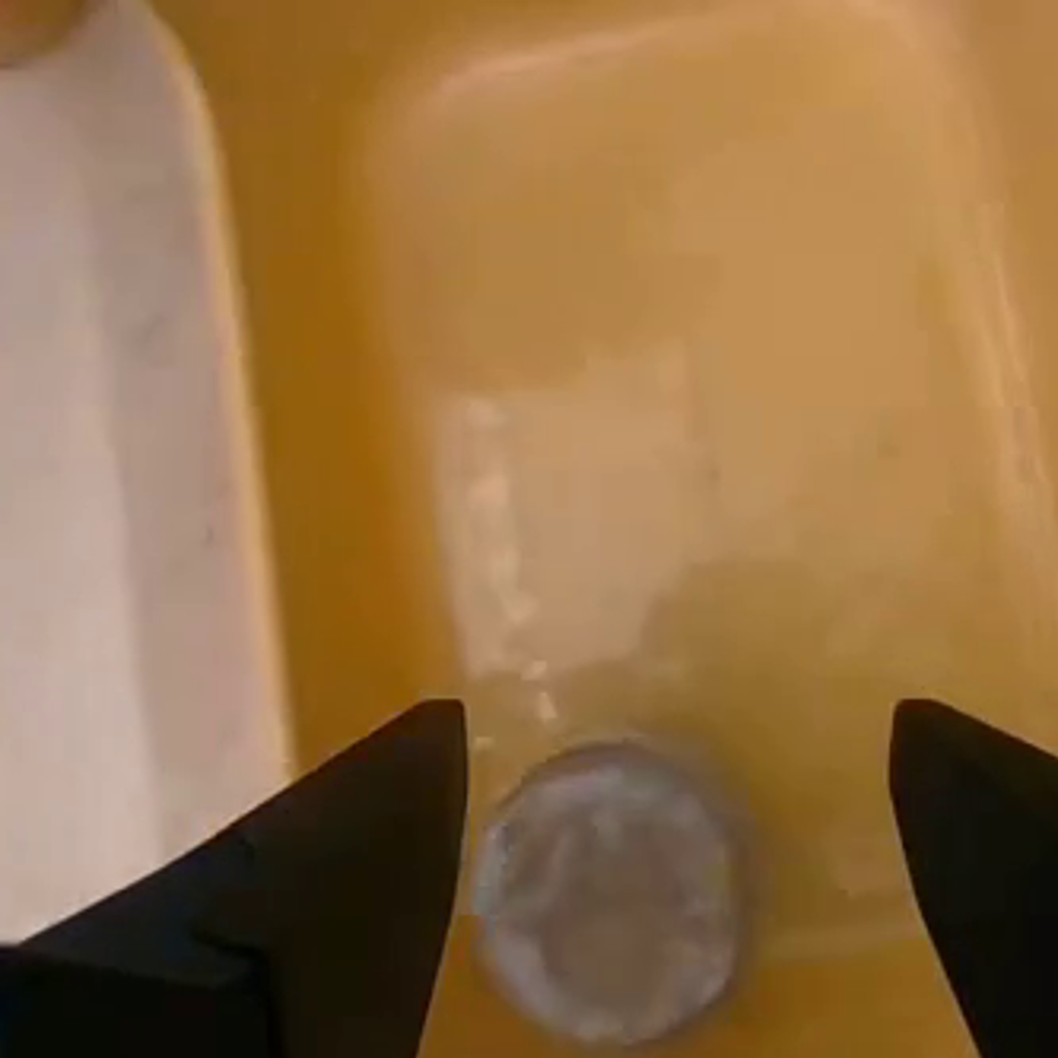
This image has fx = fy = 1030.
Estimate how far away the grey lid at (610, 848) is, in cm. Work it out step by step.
Real span ≈ 3.9 cm
Edges: (610, 741), (610, 1046)
Span in the image = 1046 - 741 = 305 px
Depth = focal length · real span / span in the image = 1030 · 3.9 / 305 = 13.2 cm
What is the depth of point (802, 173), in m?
0.190
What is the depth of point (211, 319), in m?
0.207
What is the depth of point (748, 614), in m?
0.188
